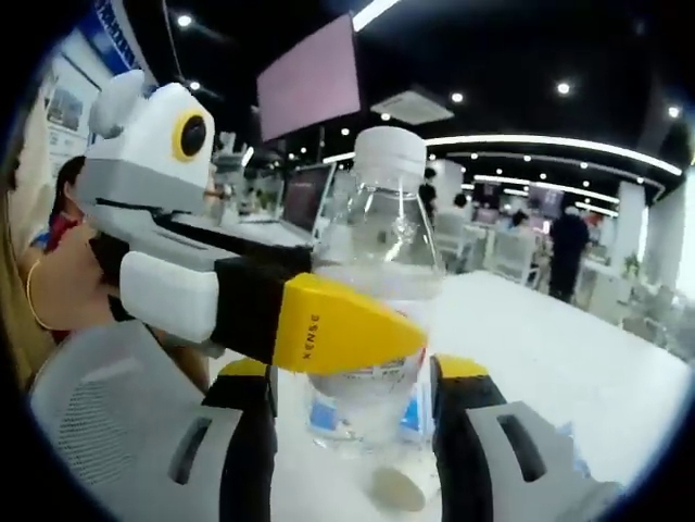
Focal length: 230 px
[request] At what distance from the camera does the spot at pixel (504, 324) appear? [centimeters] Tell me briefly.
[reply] The spot at pixel (504, 324) is at a depth of 53 cm.
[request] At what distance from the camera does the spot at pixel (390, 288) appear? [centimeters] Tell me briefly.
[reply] The spot at pixel (390, 288) is at a depth of 8 cm.
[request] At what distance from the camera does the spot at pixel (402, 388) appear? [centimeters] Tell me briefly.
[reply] The spot at pixel (402, 388) is at a depth of 8 cm.
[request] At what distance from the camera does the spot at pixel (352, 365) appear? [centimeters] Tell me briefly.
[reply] The spot at pixel (352, 365) is at a depth of 6 cm.
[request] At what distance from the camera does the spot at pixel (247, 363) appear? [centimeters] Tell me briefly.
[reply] The spot at pixel (247, 363) is at a depth of 9 cm.
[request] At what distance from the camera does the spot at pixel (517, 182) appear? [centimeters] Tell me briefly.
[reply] The spot at pixel (517, 182) is at a depth of 431 cm.
